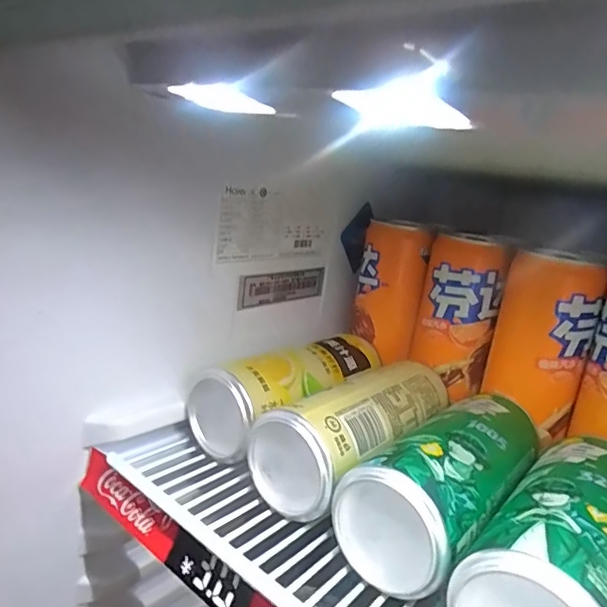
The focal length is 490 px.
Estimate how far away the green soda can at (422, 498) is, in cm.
25.8
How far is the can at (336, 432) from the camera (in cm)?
29.2
